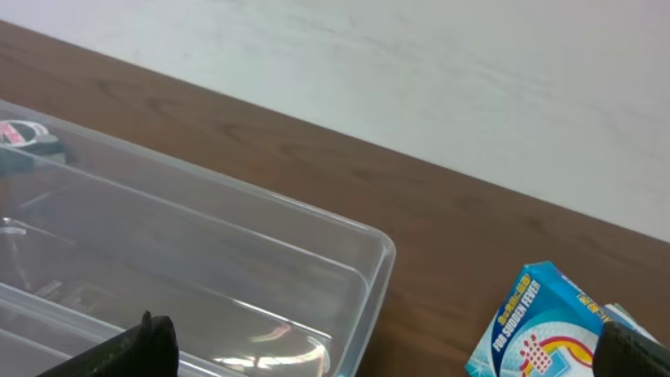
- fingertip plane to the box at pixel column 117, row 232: 19.1 centimetres
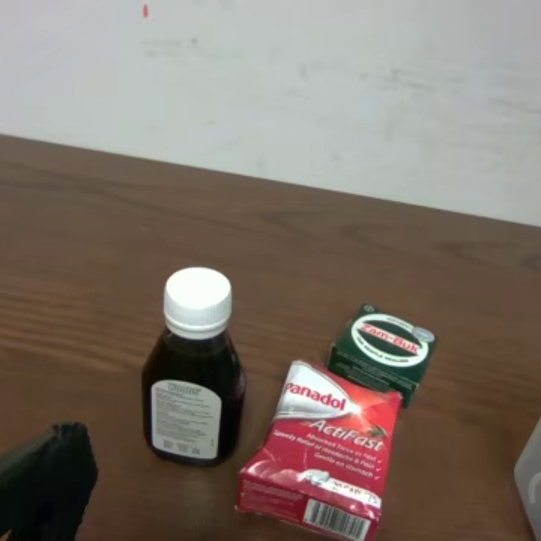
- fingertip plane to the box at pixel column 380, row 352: 20.2 centimetres
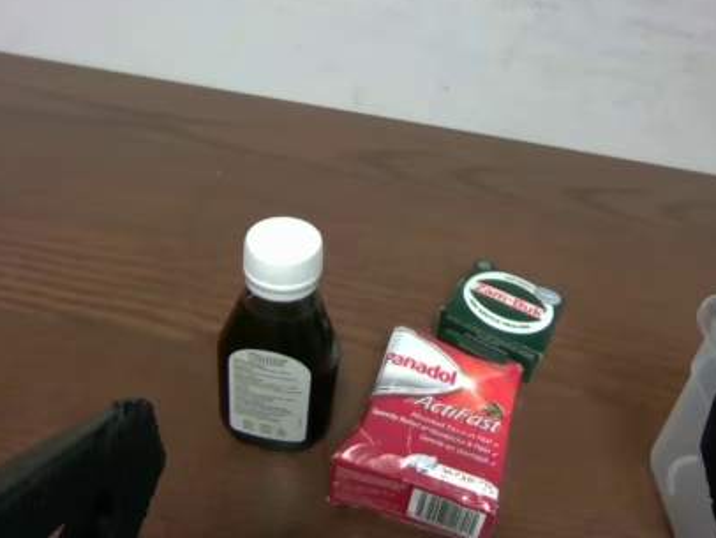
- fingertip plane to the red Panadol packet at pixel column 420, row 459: 9.9 centimetres
